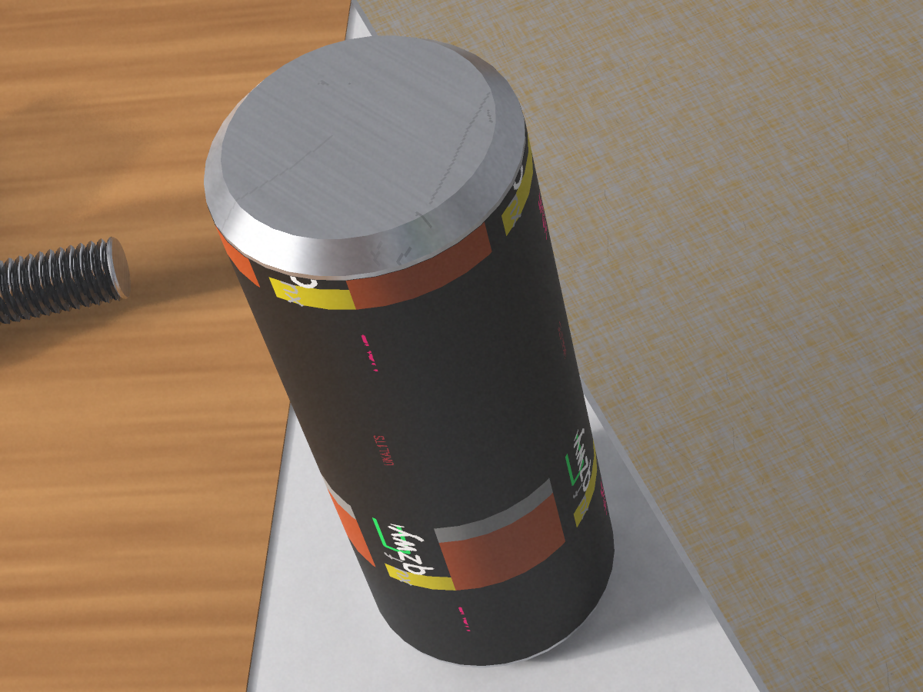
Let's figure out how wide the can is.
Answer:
5.1 cm.
